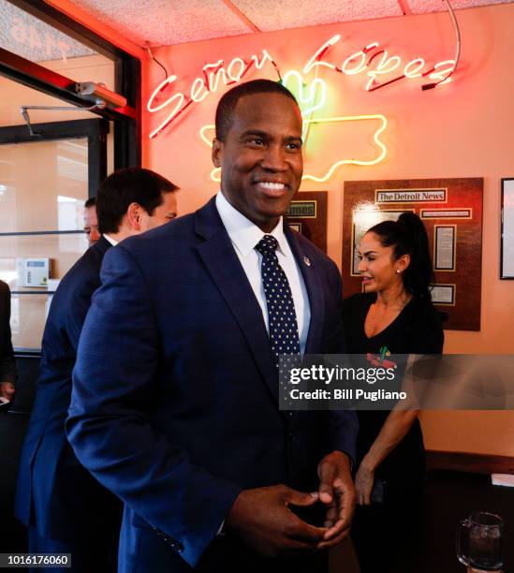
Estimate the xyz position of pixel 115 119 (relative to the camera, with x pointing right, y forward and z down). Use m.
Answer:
(-0.95, 3.61, -1.13)

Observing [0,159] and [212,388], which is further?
[0,159]

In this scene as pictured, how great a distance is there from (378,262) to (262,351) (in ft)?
5.37

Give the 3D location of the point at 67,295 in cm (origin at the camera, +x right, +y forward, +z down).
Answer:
(-65, 184, 3)

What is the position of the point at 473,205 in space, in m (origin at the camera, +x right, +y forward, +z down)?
(1.25, 3.08, -0.47)

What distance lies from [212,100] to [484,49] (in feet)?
5.53

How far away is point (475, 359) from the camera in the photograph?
10.1 ft

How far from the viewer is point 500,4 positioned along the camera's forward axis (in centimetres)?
300

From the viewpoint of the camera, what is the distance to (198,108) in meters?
3.63

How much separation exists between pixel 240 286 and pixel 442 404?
241cm

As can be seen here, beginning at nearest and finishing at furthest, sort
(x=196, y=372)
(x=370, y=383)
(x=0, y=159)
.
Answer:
(x=196, y=372) → (x=370, y=383) → (x=0, y=159)

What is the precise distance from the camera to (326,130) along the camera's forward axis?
3.36 meters

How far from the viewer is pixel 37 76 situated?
110 inches

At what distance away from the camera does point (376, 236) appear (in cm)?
267

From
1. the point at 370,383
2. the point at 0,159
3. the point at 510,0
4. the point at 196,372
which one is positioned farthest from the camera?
the point at 0,159

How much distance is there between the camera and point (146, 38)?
140 inches

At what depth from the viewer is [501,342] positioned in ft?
10.0

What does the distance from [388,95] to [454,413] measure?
6.35 feet

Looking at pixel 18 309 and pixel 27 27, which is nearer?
pixel 27 27

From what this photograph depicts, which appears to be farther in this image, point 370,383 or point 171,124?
point 171,124

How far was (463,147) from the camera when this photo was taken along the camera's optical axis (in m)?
3.11

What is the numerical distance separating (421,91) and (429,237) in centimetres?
87

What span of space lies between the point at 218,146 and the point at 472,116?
2352mm
